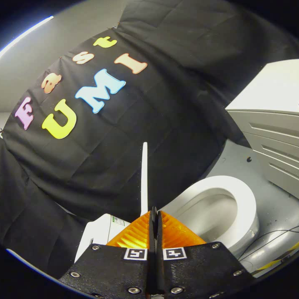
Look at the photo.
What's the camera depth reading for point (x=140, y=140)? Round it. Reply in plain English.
Judging by eye, point (x=140, y=140) is 106 centimetres from the camera.
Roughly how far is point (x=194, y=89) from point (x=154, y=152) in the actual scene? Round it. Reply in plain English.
The 3D distance between point (x=194, y=89) and point (x=154, y=152) comes to 73 centimetres.
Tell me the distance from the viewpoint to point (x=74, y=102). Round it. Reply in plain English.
The camera is separated from point (x=74, y=102) by 94 centimetres.
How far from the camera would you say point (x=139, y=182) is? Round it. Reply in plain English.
Judging by eye, point (x=139, y=182) is 111 centimetres from the camera.
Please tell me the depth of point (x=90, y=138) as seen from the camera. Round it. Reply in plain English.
Relative to the camera, point (x=90, y=138) sits at a depth of 99 centimetres.
